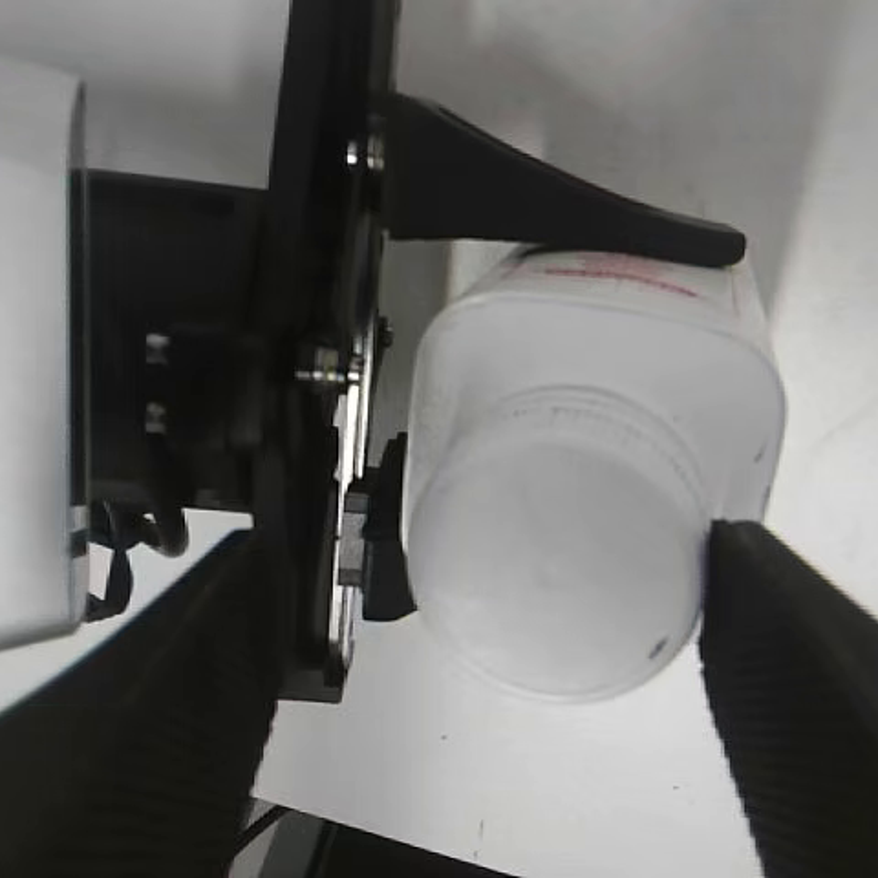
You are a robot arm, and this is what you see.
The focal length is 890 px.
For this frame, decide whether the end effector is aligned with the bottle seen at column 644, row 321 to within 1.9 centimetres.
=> no
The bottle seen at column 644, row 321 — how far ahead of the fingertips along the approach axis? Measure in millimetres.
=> approx. 29 millimetres
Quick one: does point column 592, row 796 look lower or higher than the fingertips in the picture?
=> lower
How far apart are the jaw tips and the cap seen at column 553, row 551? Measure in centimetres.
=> approx. 1 centimetre
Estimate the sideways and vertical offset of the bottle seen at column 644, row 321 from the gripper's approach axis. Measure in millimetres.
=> 24 millimetres to the right, 29 millimetres up
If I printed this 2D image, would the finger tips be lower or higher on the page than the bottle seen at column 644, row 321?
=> lower
